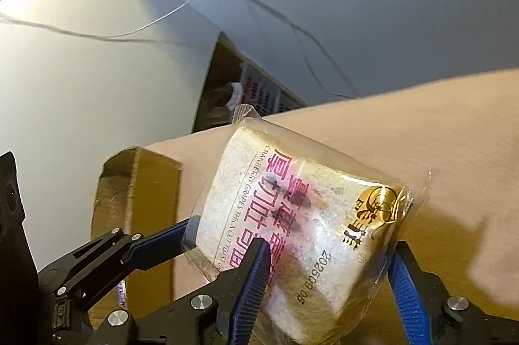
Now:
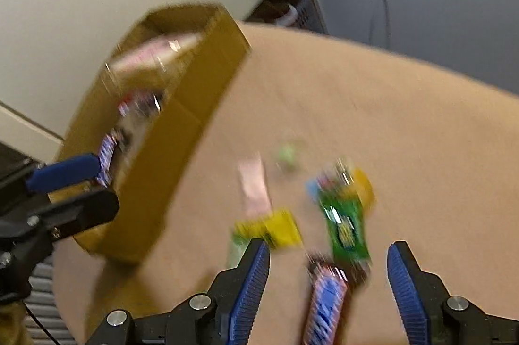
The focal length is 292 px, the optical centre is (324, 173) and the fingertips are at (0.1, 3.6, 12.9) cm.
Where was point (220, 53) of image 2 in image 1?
[151, 184]
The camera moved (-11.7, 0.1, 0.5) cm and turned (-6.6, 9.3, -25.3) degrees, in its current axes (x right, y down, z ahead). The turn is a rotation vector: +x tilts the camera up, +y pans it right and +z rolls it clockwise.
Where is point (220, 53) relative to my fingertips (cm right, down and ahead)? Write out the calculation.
Match in image 1: (151, 184)
Lens distortion: too large to triangulate
Depth ~ 23.8 cm
Right of the camera ~ -9.5 cm
Down from the camera ~ -11.0 cm
From the fingertips = (right, down, depth) - fingertips = (-9.5, -11.0, 23.8) - (0.1, 3.6, 12.9) = (-9.6, -14.6, 10.9) cm
Between the fingers? no
